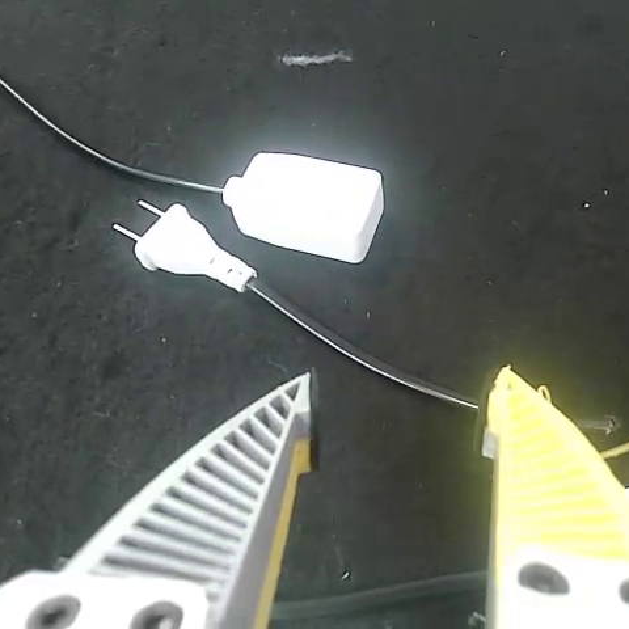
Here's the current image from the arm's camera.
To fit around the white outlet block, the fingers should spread 3.3 cm.
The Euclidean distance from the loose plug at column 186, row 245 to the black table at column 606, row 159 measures 16.8 cm.
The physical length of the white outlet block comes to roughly 5.7 cm.
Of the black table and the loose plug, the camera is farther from the black table.
